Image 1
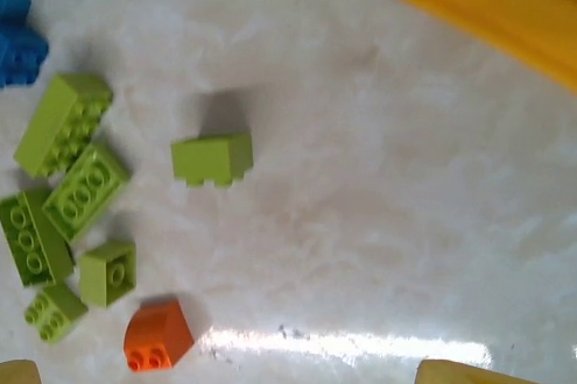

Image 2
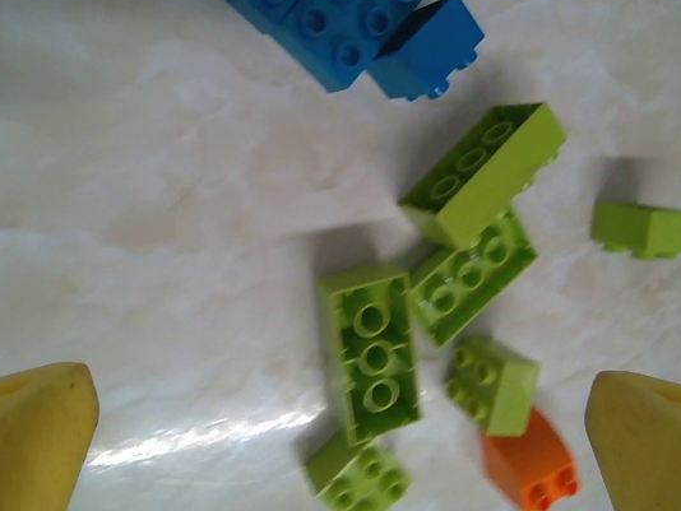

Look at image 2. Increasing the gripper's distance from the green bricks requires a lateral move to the left.
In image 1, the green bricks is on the left.
